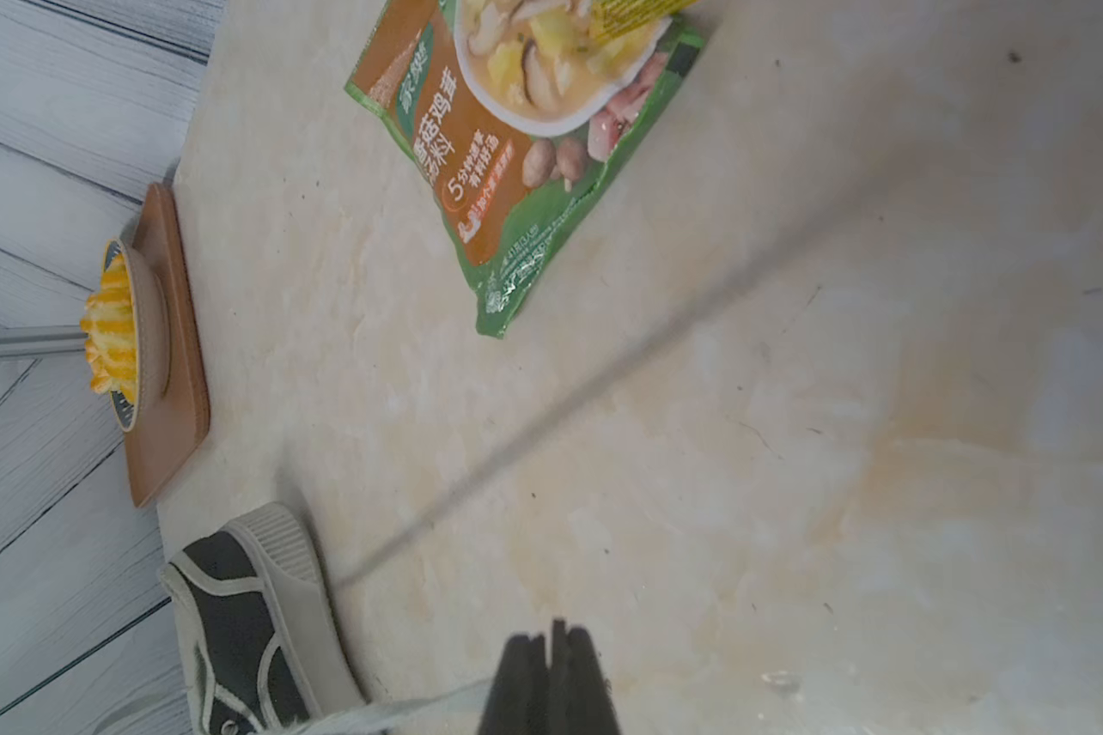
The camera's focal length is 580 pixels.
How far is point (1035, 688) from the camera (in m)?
0.124
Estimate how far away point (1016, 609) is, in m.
0.126
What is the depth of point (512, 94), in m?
0.208
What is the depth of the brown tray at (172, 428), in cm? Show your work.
Physical span ≈ 29.6 cm
Opposite edges: (165, 484), (174, 205)
Span in the image = sqrt((174 - 165)^2 + (484 - 205)^2) = 279 px
Distance = focal length * physical span / span in the image = 580 * 29.6 / 279 = 61.5 cm
